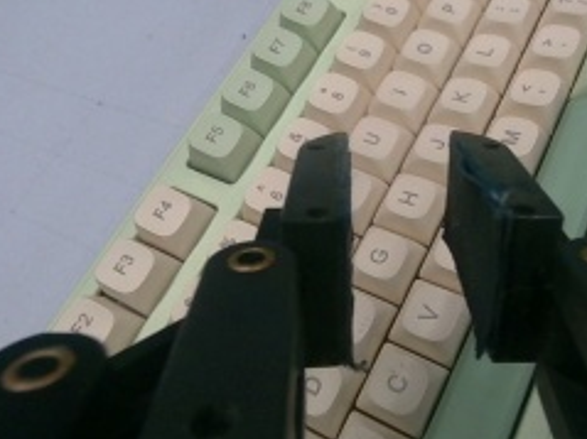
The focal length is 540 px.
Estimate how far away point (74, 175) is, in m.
0.225
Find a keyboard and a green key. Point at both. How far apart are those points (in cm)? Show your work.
Keyboard: pixel (509, 28), depth ≈ 17.2 cm
Green key: pixel (224, 143), depth ≈ 16.4 cm
Gap across the image ≈ 9.8 cm
Depth gap = 17.2 - 16.4 = 0.8 cm
Straight-line distance = √(gap across the image² + depth gap²) = √(9.8² + 0.8²) = 9.8 cm
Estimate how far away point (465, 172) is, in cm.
9.7
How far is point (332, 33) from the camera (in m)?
0.188
